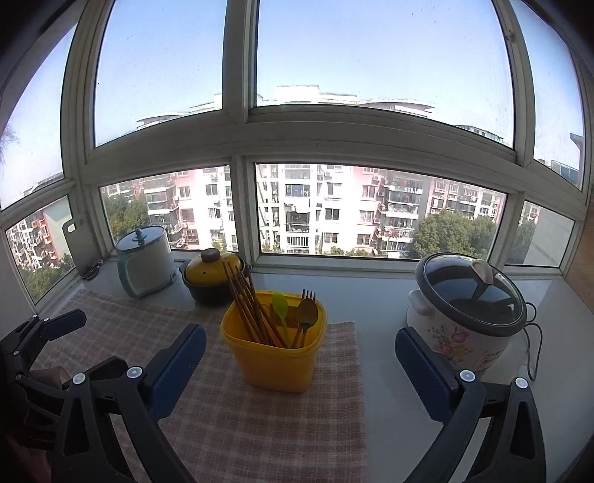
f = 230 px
<question>What's the camera's distance to the spot at <329, 454>?
a: 6.3 inches
b: 4.1 inches
c: 9.5 inches</question>
<answer>c</answer>
<question>From the spot at <399, 430>, how far is the spot at <300, 88>?
a: 14.6 inches
b: 30.0 inches</question>
<answer>b</answer>
<question>How far are the spot at <435, 375> and the spot at <132, 282> from each other?
a: 49.3 inches
b: 26.0 inches</question>
<answer>b</answer>
<question>Looking from the camera, how much further away is the spot at <132, 282> than the spot at <399, 430>?
a: 4.8 inches
b: 9.2 inches</question>
<answer>b</answer>
